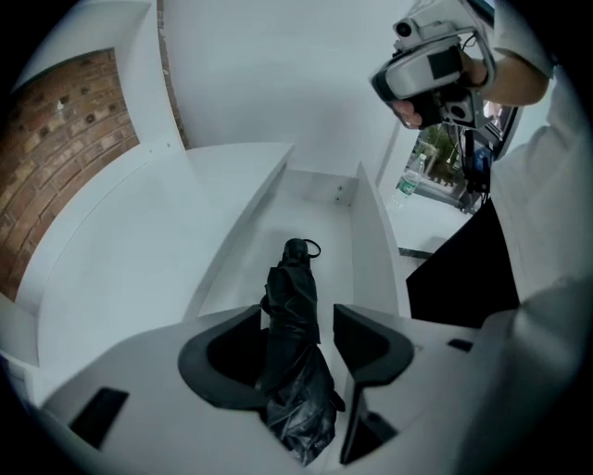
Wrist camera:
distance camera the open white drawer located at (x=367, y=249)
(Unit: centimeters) Approx. 18.6cm.
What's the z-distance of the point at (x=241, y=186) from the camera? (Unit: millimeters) Approx. 204mm.
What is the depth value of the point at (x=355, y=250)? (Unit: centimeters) Approx. 23.8cm.
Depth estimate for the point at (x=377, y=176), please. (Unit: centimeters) Approx. 60.4cm.
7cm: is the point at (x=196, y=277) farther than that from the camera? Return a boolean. True
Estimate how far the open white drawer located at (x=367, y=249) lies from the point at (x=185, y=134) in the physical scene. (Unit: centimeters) Approx. 105.0cm.
